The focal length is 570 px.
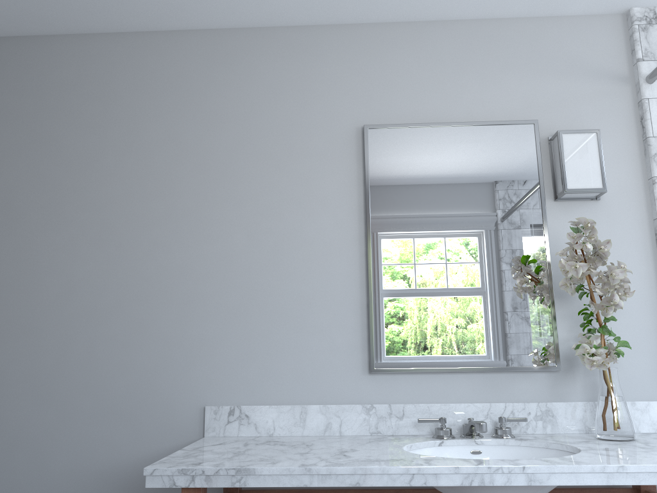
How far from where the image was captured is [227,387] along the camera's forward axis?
2139mm

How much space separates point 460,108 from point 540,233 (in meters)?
0.60

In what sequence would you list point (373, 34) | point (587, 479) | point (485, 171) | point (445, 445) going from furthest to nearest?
point (373, 34) > point (485, 171) > point (445, 445) > point (587, 479)

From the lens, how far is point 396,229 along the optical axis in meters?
2.21

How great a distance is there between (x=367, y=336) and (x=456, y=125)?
0.91m

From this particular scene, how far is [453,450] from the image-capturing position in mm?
1927

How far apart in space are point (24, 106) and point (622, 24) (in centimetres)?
253

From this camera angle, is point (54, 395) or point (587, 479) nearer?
point (587, 479)

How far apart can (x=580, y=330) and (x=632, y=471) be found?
0.76 m

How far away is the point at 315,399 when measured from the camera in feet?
6.95

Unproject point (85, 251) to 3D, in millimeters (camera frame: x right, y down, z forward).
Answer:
(-968, 22, 2269)

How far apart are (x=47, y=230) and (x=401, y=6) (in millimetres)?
1693

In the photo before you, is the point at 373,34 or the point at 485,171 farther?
the point at 373,34

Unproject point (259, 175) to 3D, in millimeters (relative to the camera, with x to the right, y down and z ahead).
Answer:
(-279, -287, 2301)

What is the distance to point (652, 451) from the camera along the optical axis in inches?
64.2

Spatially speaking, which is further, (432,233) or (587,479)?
(432,233)

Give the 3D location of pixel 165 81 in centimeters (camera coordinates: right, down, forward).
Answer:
(-69, -70, 240)

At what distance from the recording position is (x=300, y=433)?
208cm

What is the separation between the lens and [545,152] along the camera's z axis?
2269 mm

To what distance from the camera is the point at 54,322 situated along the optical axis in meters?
2.22

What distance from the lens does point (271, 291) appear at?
2.21 metres

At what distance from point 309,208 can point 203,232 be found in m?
0.43

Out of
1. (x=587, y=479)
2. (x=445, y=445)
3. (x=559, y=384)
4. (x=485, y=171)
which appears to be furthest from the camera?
(x=485, y=171)
